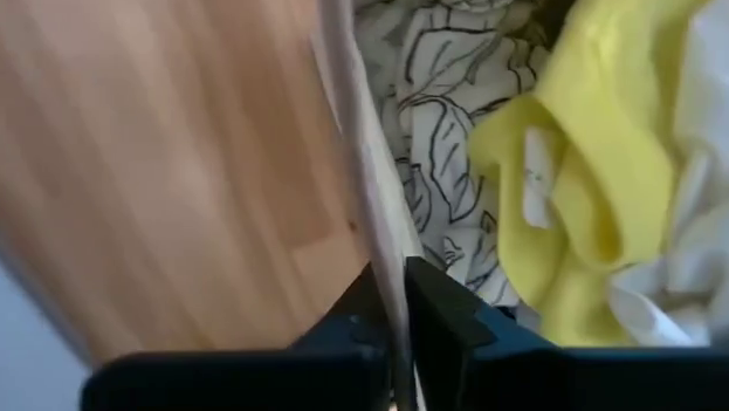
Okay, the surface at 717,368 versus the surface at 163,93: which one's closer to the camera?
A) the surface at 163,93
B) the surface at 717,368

B

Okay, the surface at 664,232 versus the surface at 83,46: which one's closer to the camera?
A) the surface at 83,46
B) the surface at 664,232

B

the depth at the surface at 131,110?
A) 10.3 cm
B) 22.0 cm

B

